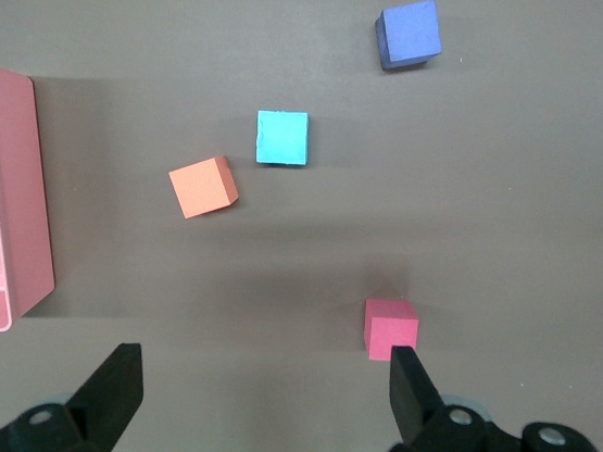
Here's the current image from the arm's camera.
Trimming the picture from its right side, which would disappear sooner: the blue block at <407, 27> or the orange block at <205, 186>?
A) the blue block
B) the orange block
A

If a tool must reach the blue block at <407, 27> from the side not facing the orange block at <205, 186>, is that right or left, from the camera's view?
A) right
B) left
A

